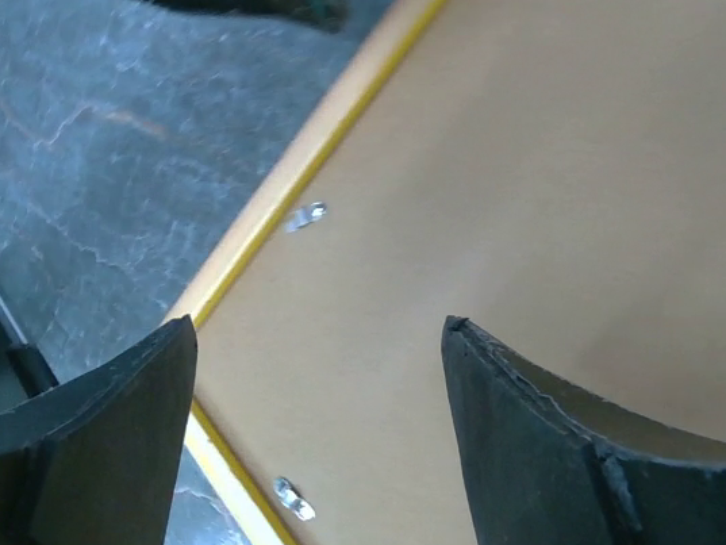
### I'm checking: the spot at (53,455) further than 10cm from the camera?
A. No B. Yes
A

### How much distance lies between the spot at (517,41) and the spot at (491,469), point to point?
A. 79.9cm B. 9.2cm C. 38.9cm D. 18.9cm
D

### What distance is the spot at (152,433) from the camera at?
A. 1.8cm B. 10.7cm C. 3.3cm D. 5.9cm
B

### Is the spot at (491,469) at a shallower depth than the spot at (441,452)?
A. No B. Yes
B

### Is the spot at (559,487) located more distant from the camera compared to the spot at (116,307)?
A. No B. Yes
A

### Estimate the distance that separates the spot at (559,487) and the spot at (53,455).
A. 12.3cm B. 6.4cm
B

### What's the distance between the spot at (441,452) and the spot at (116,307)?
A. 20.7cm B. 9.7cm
A

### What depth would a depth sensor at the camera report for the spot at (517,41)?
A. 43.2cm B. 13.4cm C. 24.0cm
C

